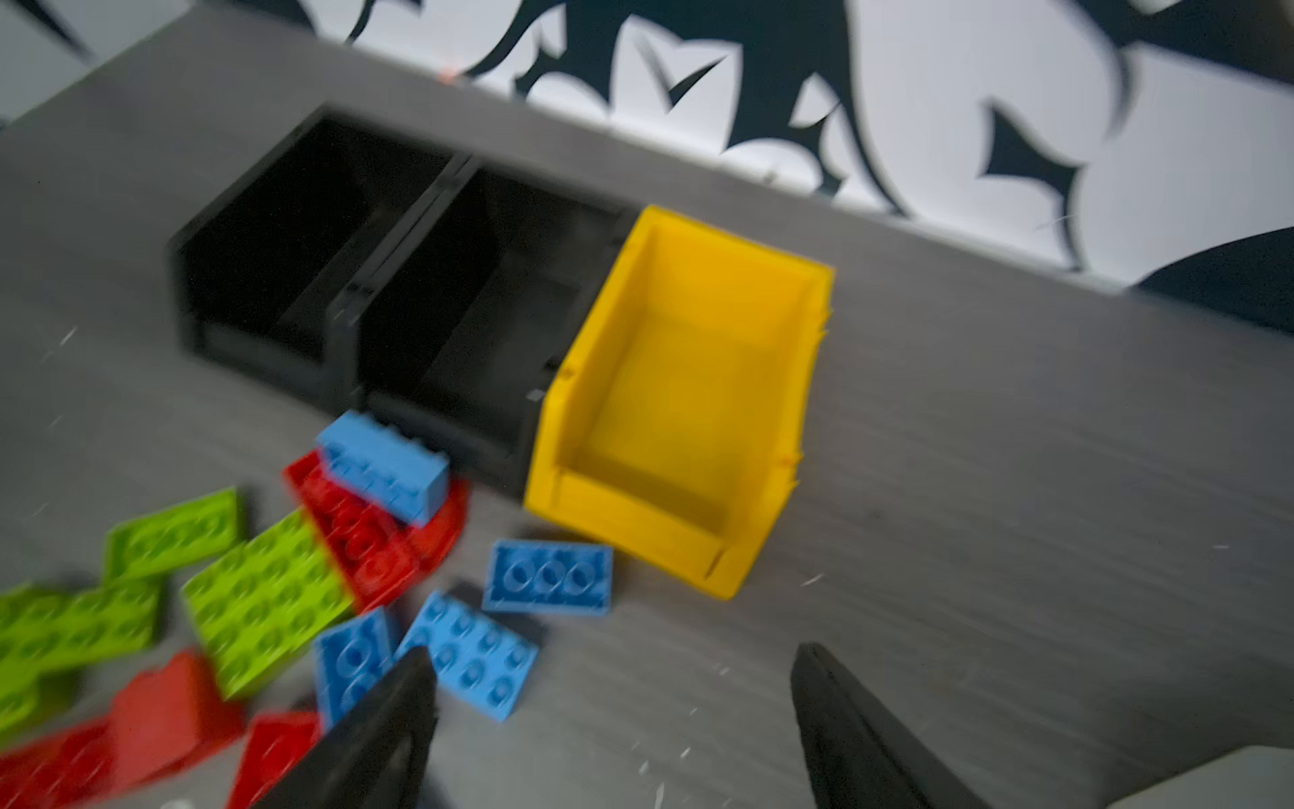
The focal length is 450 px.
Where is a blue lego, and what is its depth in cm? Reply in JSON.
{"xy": [375, 462], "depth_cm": 23.5}
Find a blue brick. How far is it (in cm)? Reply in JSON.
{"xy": [482, 658], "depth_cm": 22.5}
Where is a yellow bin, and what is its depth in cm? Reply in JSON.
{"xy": [671, 419], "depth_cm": 30.2}
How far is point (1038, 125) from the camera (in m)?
0.333
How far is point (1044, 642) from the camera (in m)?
0.257
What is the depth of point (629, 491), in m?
0.280
